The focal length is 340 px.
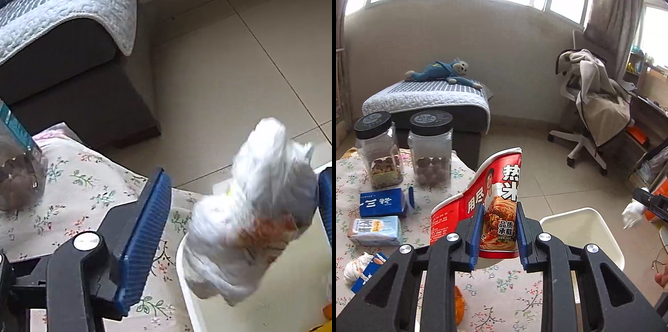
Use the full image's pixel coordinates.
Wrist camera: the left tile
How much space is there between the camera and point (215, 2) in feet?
3.773

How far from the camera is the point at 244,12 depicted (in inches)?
40.58

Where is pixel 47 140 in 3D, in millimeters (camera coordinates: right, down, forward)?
(-195, -34, 541)

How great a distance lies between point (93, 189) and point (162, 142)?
39.1 centimetres

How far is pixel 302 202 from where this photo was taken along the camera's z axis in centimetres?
10.3

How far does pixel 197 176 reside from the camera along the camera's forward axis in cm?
72.7

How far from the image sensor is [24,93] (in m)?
0.688

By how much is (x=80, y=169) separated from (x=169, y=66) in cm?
61.3

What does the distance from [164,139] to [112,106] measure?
0.522 feet

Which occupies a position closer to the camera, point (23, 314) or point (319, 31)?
point (23, 314)

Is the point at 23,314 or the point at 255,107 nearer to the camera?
the point at 23,314

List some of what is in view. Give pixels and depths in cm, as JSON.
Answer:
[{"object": "crumpled white wad", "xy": [252, 224], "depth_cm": 10.6}]

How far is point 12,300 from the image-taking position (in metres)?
0.075

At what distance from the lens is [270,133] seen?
0.343 feet

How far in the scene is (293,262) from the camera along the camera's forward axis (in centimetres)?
40.9

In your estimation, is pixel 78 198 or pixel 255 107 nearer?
pixel 78 198

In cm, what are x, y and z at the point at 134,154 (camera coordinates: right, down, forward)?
(-7.7, -2.5, 84.0)

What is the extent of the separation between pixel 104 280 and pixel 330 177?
7.4cm
